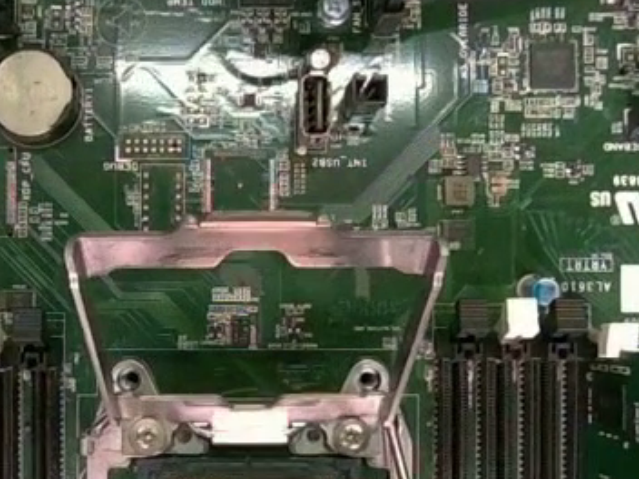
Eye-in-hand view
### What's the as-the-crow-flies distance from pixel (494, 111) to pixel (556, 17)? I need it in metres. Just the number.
0.027

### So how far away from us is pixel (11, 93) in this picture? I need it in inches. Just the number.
6.3

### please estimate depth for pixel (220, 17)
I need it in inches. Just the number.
6.9

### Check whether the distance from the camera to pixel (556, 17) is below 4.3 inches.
no

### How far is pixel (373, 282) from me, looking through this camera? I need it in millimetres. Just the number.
172

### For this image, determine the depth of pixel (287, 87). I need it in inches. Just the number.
6.9

